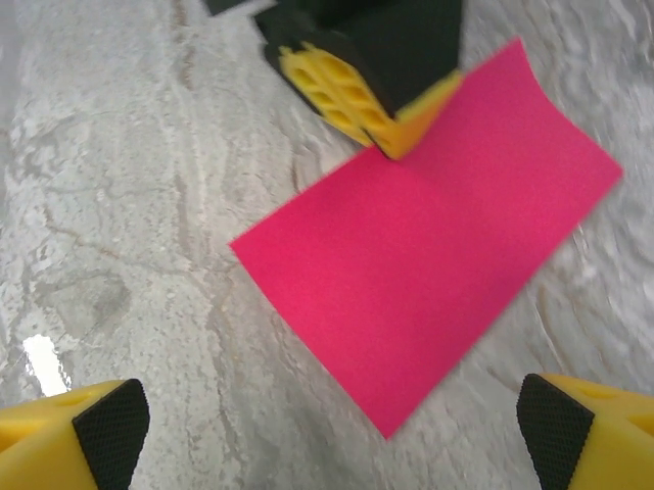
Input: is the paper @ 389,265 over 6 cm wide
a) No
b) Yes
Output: b) Yes
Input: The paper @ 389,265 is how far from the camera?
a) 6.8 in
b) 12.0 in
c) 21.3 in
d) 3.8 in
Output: a) 6.8 in
